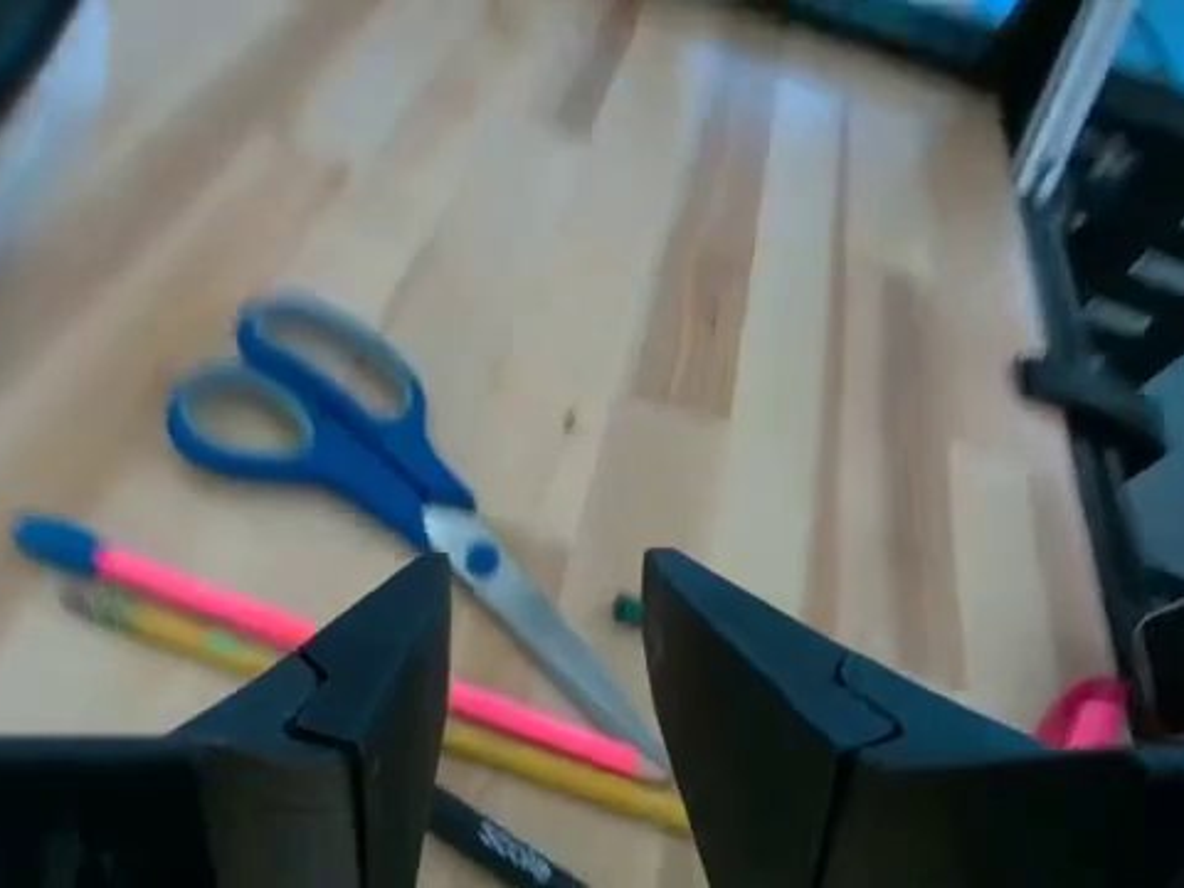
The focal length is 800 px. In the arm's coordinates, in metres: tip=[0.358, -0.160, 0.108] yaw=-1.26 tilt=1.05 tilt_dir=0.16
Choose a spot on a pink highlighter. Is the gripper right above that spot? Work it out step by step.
Pink highlighter: pixel (55, 541)
Where the gripper would land: (410, 815)
Gap right in the image ≈ -0.100 m
Gap up in the image ≈ 0.062 m
Image right, in the arm's axes = (cos(yaw), sin(yaw)) = (cos(-1.26), sin(-1.26)) = (0.306, -0.952)
Image up, in the arm's axes = (-sin(yaw), cos(yaw)) = (0.952, 0.306)
Move = gap right · image right + gap up · image up = -0.100 · (0.306, -0.952) + 0.062 · (0.952, 0.306) = (0.028, 0.114) m
New position = tip + move = (0.358, -0.160) + (0.028, 0.114) = (0.386, -0.046) m
Length of the move = √(0.028² + 0.114²) = 0.117 m
Lined up (within 0.02 m)? 0.117 ≥ 0.02, so no
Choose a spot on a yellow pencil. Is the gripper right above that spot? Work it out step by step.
Yellow pencil: pixel (97, 603)
Where the gripper would land: (410, 815)
Gap right in the image ≈ -0.086 m
Gap up in the image ≈ 0.046 m
Image right, in the arm's axes = (cos(yaw), sin(yaw)) = (cos(-1.26), sin(-1.26)) = (0.306, -0.952)
Image up, in the arm's axes = (-sin(yaw), cos(yaw)) = (0.952, 0.306)
Move = gap right · image right + gap up · image up = -0.086 · (0.306, -0.952) + 0.046 · (0.952, 0.306) = (0.017, 0.096) m
New position = tip + move = (0.358, -0.160) + (0.017, 0.096) = (0.375, -0.064) m
Length of the move = √(0.017² + 0.096²) = 0.097 m
Lined up (within 0.02 m)? 0.097 ≥ 0.02, so no
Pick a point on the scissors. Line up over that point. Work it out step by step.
Scissors: pixel (361, 455)
Where the gripper would land: (410, 815)
Gap right in the image ≈ -0.022 m
Gap up in the image ≈ 0.101 m
Image right, in the arm's axes = (cos(yaw), sin(yaw)) = (cos(-1.26), sin(-1.26)) = (0.306, -0.952)
Image up, in the arm's axes = (-sin(yaw), cos(yaw)) = (0.952, 0.306)
Move = gap right · image right + gap up · image up = -0.022 · (0.306, -0.952) + 0.101 · (0.952, 0.306) = (0.089, 0.052) m
New position = tip + move = (0.358, -0.160) + (0.089, 0.052) = (0.447, -0.108) m
Length of the move = √(0.089² + 0.052²) = 0.103 m
Lined up before moving (within 0.02 m)? 0.103 ≥ 0.02, so no
